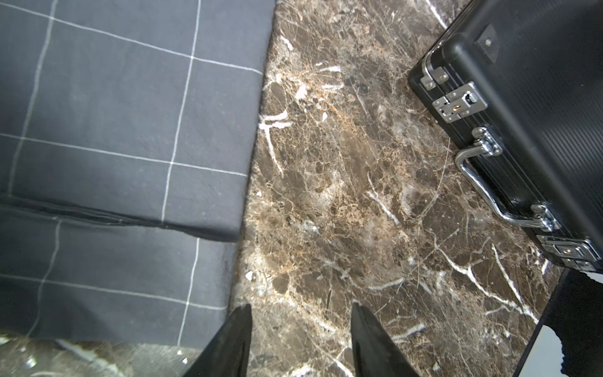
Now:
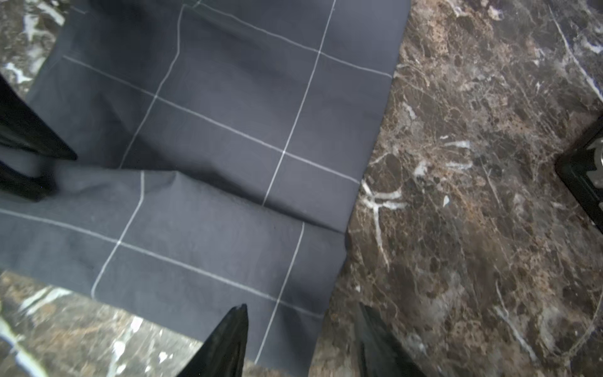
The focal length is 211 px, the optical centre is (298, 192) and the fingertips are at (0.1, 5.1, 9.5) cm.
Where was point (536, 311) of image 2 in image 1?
[398, 190]
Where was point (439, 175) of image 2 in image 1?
[317, 96]
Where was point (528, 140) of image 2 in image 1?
[387, 61]
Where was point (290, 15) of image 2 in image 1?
out of view
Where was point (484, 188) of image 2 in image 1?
[354, 103]
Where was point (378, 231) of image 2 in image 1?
[271, 147]
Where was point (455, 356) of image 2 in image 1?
[340, 231]
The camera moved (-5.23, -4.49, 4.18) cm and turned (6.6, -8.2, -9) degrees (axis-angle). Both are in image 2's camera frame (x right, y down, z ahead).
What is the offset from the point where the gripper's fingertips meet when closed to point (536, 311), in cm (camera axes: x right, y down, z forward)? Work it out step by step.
Same point in image 1: (398, 190)
Lens distortion: small
With the camera's turn undone = (398, 190) rotated by (-6.6, 8.2, 9) degrees = (436, 235)
Shift in x = 436 - 536 = -100 px
Pixels from centre = 436 - 298 = 138 px
Depth = (focal length * move right - pixels from centre * move ahead) / shift = (211 * (-5.23) - 138 * 4.18) / (-100) = (-1103.53 - 576.84) / (-100) = -1680.37 / (-100) = 16.8 cm
Right of the camera ~ 19.1 cm
Down from the camera ~ 8.8 cm
From the fingertips = (right, down, depth) - fingertips = (19.1, 8.8, 16.8) - (0.1, 5.1, 9.5) = (19.0, 3.7, 7.3) cm
Between the fingers? no
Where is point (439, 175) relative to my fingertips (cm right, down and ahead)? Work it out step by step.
Same point in image 1: (317, 96)
Lens distortion: small
With the camera's turn undone = (317, 96) rotated by (-6.6, 8.2, 9) degrees = (359, 128)
Shift in x = 359 - 439 = -80 px
Pixels from centre = 359 - 298 = 61 px
Depth = (focal length * move right - pixels from centre * move ahead) / shift = (211 * (-5.23) - 61 * 4.18) / (-80) = (-1103.53 - 254.98) / (-80) = -1358.51 / (-80) = 17.0 cm
Right of the camera = (x - centre x) * depth / focal length = (439 - 298) * 17.0 / 211 = 11.4 cm
Down from the camera = (y - centre y) * depth / focal length = (175 - 192) * 17.0 / 211 = -1.4 cm
From the fingertips = (right, down, depth) - fingertips = (11.4, -1.4, 17.0) - (0.1, 5.1, 9.5) = (11.3, -6.5, 7.5) cm
Between the fingers? no
